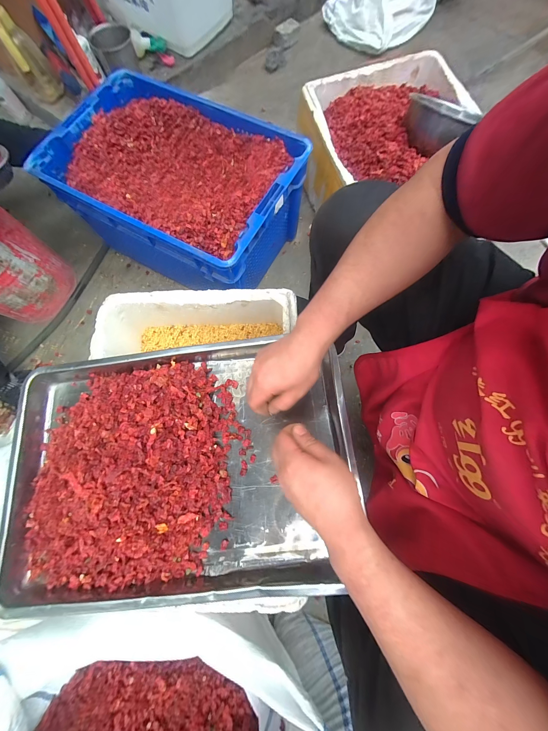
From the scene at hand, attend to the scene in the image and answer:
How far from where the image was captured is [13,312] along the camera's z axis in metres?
0.819

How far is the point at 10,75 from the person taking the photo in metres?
1.069

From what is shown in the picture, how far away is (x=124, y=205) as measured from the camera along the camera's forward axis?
2.027 feet

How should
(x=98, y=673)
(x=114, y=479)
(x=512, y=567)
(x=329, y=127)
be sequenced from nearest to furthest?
(x=512, y=567) < (x=114, y=479) < (x=98, y=673) < (x=329, y=127)

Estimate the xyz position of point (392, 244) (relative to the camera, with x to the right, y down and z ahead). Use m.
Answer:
(0.130, -0.133, 0.277)

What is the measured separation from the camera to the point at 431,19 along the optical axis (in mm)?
1398

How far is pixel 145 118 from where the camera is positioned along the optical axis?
0.725 metres

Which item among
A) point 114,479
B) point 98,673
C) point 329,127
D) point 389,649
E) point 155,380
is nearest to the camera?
point 389,649

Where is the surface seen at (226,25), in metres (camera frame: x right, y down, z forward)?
(-0.207, -1.485, 1.104)

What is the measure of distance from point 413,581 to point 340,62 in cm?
199.8

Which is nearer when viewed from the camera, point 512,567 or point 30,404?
point 512,567

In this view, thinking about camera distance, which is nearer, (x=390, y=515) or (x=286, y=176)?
(x=390, y=515)

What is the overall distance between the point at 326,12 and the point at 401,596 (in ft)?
7.320

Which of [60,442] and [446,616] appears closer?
[446,616]

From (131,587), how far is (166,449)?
225 mm

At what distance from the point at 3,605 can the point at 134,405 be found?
14.59 inches

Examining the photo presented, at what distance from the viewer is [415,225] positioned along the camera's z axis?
0.270m

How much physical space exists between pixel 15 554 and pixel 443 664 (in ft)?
2.117

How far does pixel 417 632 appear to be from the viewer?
0.199m

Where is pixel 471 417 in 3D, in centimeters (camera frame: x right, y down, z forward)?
(22.2, 5.9, 28.5)

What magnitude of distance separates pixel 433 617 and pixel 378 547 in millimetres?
56

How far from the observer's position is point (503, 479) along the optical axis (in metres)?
0.254

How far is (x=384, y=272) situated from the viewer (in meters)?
0.287
